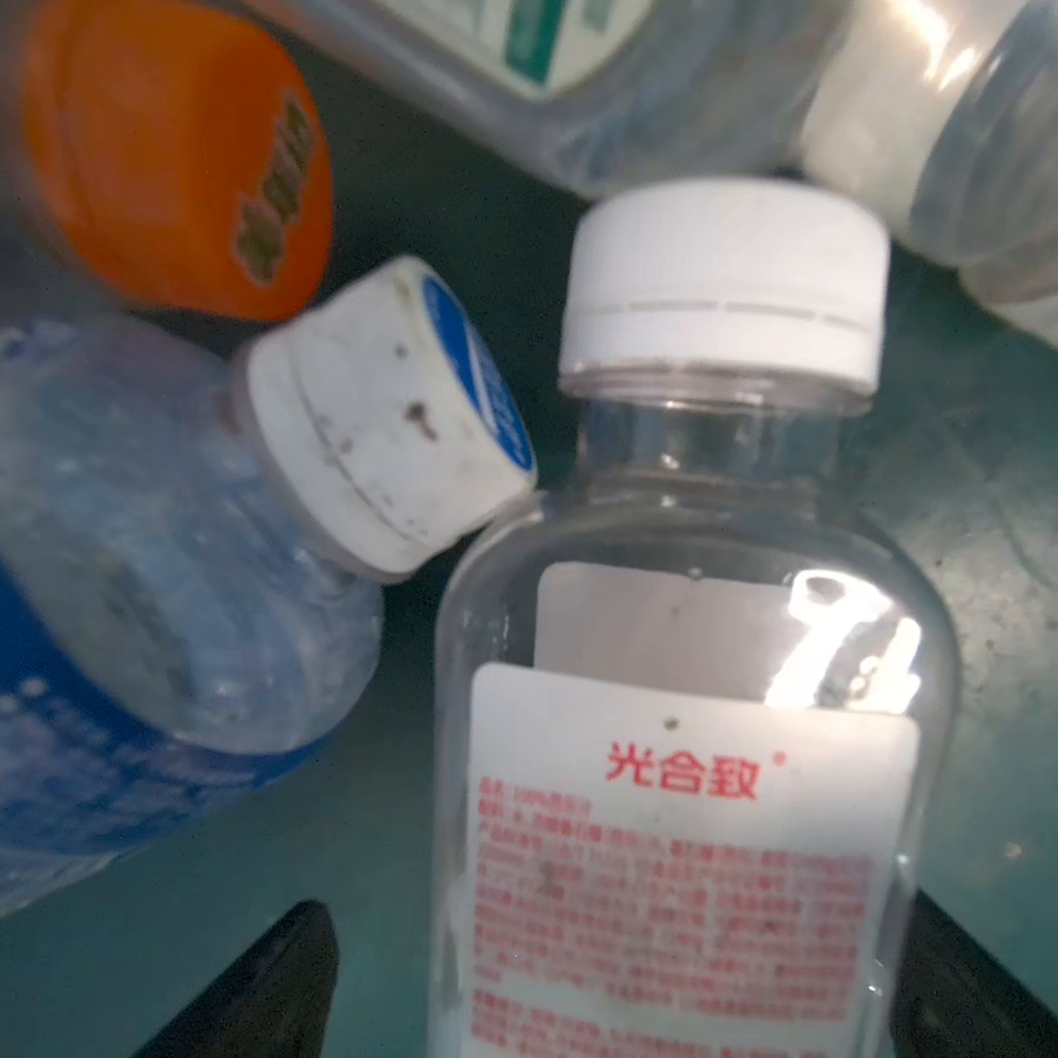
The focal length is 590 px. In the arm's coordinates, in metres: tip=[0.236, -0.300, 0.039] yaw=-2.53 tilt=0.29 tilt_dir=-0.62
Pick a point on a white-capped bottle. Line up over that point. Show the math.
White-capped bottle: at (741, 890)
Where the gripper would land: (586, 906)
Offset right in the picture ≈ 0.020 m
Offset up in the picture ≈ 0.020 m
Picture right, in the arm's axes = (cos(yaw), sin(yaw)) = (cos(-2.53), sin(-2.53)) = (-0.819, -0.574)
Picture up, in the arm's axes = (-sin(yaw), cos(yaw)) = (0.574, -0.819)
Move = offset right × picture right + offset up × picture up = 0.020 × (-0.819, -0.574) + 0.020 × (0.574, -0.819) = (-0.005, -0.028) m
Goal = tip + move = (0.236, -0.300) + (-0.005, -0.028) = (0.231, -0.328) m
Distance to move = √((-0.005)² + (-0.028)²) = 0.028 m
Lined up before moving (within 0.02 m)? 0.028 ≥ 0.02, so no
